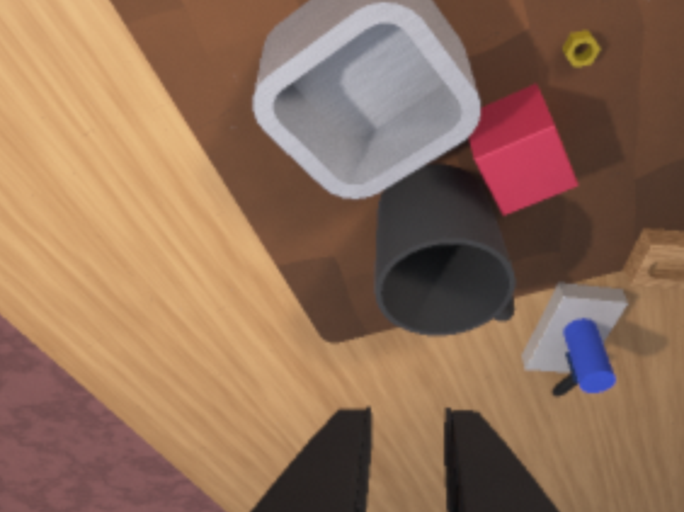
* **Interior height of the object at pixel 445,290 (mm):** 69
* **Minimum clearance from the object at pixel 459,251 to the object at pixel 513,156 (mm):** 7
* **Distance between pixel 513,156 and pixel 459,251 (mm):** 106
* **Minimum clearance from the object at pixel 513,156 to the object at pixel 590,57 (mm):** 22
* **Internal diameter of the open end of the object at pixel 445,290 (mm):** 72
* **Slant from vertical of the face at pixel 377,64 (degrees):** 90
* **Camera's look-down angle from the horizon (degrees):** 46
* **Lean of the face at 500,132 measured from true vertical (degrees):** 1
